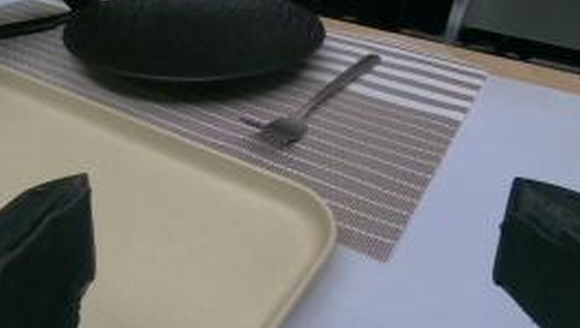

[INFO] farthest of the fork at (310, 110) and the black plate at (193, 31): the black plate
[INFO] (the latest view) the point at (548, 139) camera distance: 32.4 cm
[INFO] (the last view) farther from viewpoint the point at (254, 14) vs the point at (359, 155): the point at (254, 14)
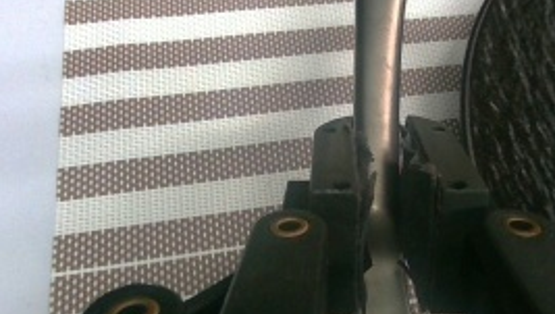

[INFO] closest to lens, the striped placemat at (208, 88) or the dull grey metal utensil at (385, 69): the dull grey metal utensil
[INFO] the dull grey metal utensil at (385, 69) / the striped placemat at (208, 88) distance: 8.4 cm
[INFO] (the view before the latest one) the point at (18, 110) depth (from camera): 29.6 cm
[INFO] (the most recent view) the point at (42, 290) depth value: 14.6 cm
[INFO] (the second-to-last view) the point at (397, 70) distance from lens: 39.1 cm
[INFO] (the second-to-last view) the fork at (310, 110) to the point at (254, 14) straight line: 15.4 cm
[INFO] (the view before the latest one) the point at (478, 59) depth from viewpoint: 47.5 cm
